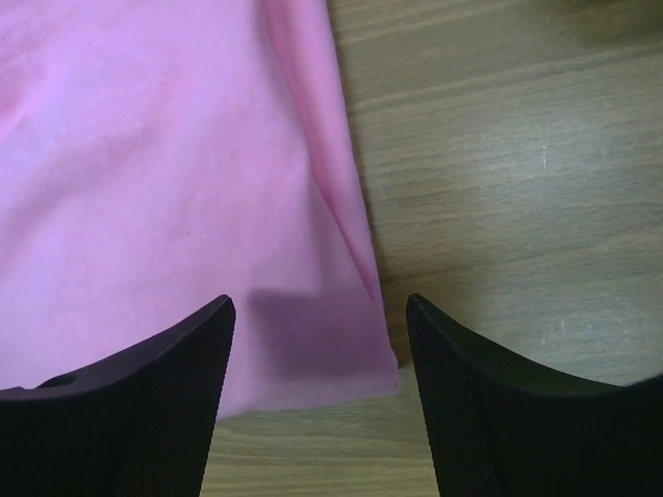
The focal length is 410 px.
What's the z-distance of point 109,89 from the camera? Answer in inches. I'd estimate 7.0 in.
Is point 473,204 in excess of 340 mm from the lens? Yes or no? no
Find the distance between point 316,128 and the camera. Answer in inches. 6.5 in from the camera.
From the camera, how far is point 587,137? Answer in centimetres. I'd estimate 14.9 cm.
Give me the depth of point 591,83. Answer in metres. The camera is 0.147 m from point 591,83.
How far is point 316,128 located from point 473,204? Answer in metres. Straight line: 0.070 m.
